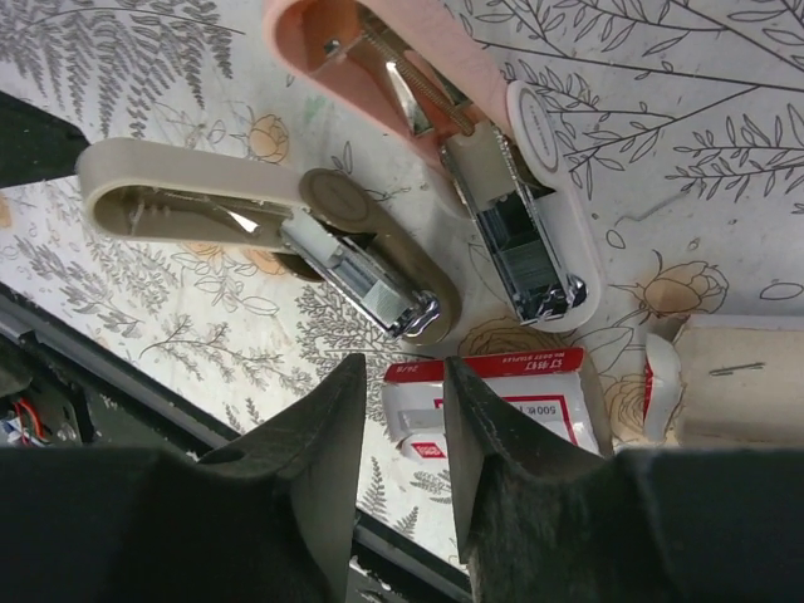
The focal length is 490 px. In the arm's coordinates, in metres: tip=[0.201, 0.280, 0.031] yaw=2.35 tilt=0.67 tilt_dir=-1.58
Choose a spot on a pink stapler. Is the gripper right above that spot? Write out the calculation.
Pink stapler: at (395, 59)
Where the gripper would land: (431, 343)
Gap right in the image ≈ 0.011 m (measured in the arm's xy plane; from this camera angle, the point appears left of the landing spot)
Gap up in the image ≈ 0.084 m
Image right, in the arm's axes = (cos(yaw), sin(yaw)) = (cos(2.35), sin(2.35)) = (-0.703, 0.711)
Image up, in the arm's axes = (-sin(yaw), cos(yaw)) = (-0.711, -0.703)
Move = gap right × image right + gap up × image up = 0.011 × (-0.703, 0.711) + 0.084 × (-0.711, -0.703) = (-0.067, -0.051) m
New position = tip + move = (0.201, 0.280) + (-0.067, -0.051) = (0.134, 0.229) m
Distance to move = √((-0.067)² + (-0.051)²) = 0.084 m
Lined up (within 0.02 m)? 0.084 ≥ 0.02, so no
